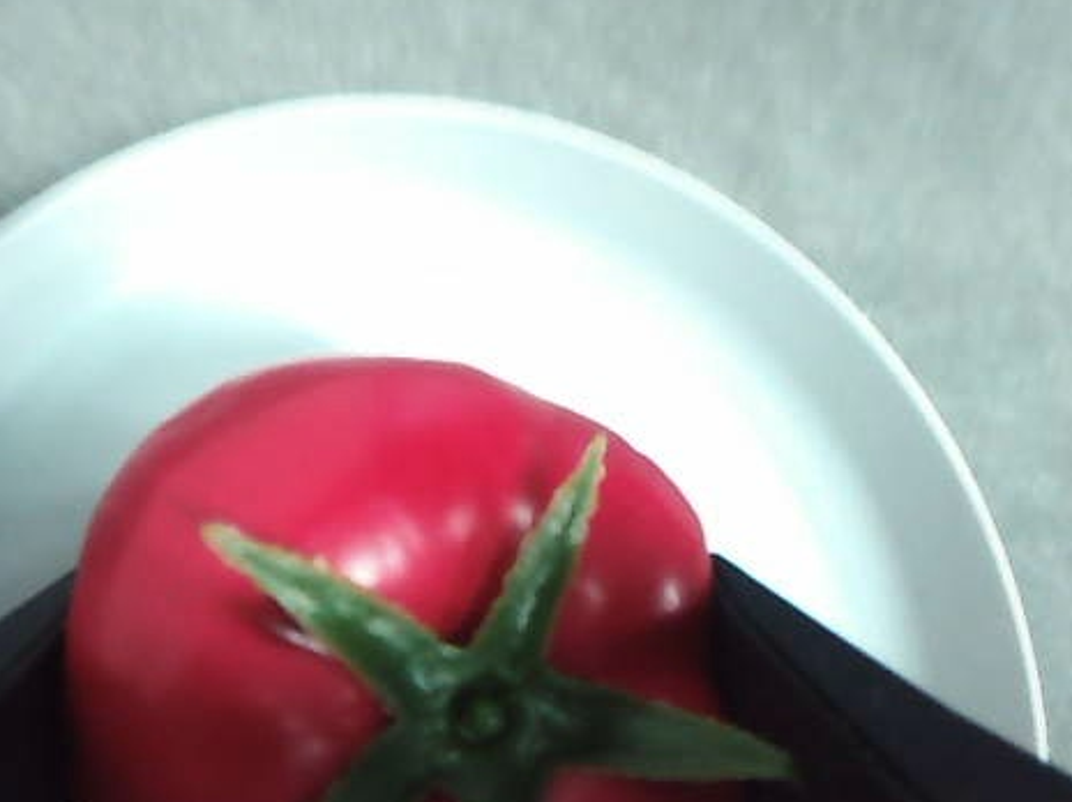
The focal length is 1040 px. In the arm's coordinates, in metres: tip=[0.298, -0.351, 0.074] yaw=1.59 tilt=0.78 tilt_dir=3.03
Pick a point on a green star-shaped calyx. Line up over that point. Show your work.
Green star-shaped calyx: at (482, 694)
Going straight down, the gripper lands at: (412, 591)
Offset right in the image ≈ 0.003 m
Offset up in the image ≈ -0.014 m
Image right, in the arm's axes = (cos(yaw), sin(yaw)) = (cos(1.59), sin(1.59)) = (-0.019, 1.000)
Image up, in the arm's axes = (-sin(yaw), cos(yaw)) = (-1.000, -0.019)
Move = offset right × image right + offset up × image up = 0.003 × (-0.019, 1.000) + (-0.014) × (-1.000, -0.019) = (0.014, 0.003) m
Goal = tip + move = (0.298, -0.351) + (0.014, 0.003) = (0.312, -0.348) m
Length of the move = √(0.014² + 0.003²) = 0.014 m
Lined up before moving (within 0.02 m)? 0.014 < 0.02, so yes
